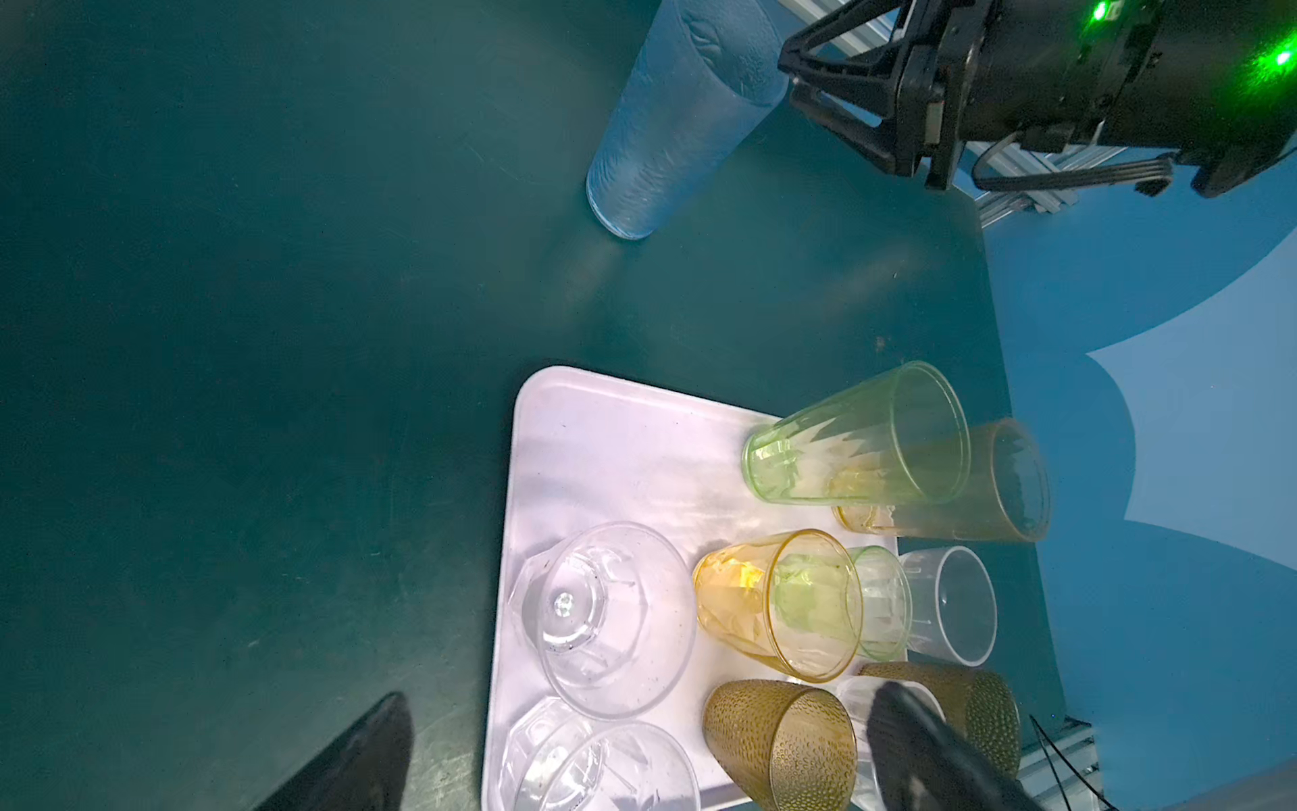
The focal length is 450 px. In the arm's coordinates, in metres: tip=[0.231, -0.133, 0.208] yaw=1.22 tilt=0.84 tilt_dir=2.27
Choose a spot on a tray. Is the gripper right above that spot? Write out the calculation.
Tray: at (623, 451)
Going straight down, the gripper lands at: (466, 618)
Offset right in the image ≈ 0.098 m
Offset up in the image ≈ 0.100 m
Image right, in the arm's axes = (cos(yaw), sin(yaw)) = (cos(1.22), sin(1.22)) = (0.344, 0.939)
Image up, in the arm's axes = (-sin(yaw), cos(yaw)) = (-0.939, 0.344)
Move = offset right × image right + offset up × image up = 0.098 × (0.344, 0.939) + 0.100 × (-0.939, 0.344) = (-0.060, 0.126) m
New position = tip + move = (0.231, -0.133) + (-0.060, 0.126) = (0.171, -0.007) m
Length of the move = √((-0.060)² + 0.126²) = 0.140 m
Lined up (within 0.02 m)? 0.140 ≥ 0.02, so no
